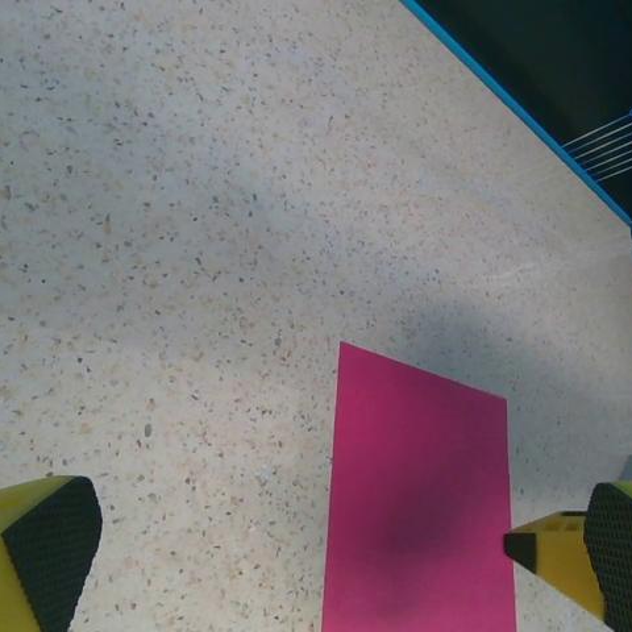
Question: Point the gripper at the pink paper located at (418,562): going by the camera picture, up or down?
Answer: Go down.

Question: Would moving the gripper 30 centimeters in its pointing direction leave it still before the pink paper located at (418,562)?
Answer: No.

Question: Where's the pink paper located at (418,562) relative to the claw, left or right?
Answer: From what I can see, right.

